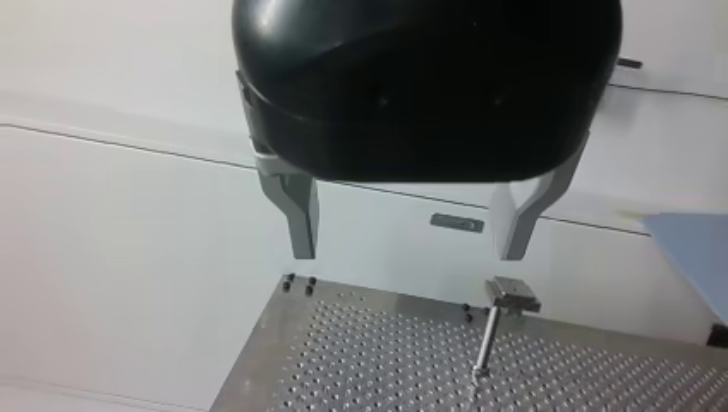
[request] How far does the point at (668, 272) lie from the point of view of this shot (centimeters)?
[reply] 116cm or so.
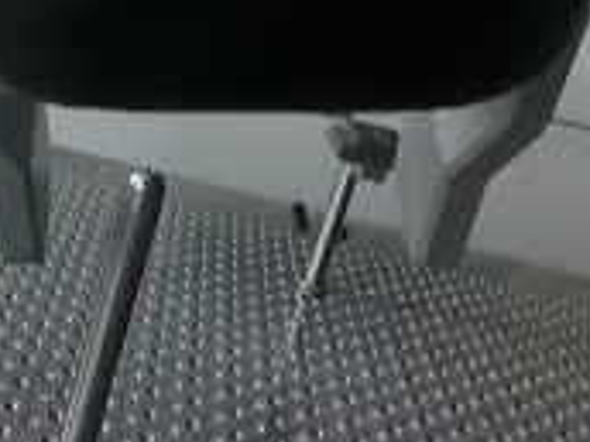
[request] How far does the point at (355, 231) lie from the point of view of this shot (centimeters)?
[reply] 79cm or so.
